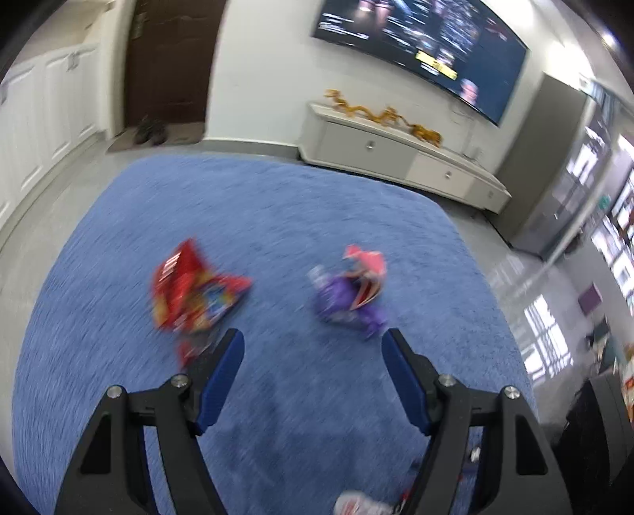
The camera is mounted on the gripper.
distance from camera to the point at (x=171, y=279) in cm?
Close to 13.4 centimetres.
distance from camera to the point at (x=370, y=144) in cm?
Close to 118.7 centimetres.
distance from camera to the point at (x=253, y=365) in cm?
Close to 16.1 centimetres.
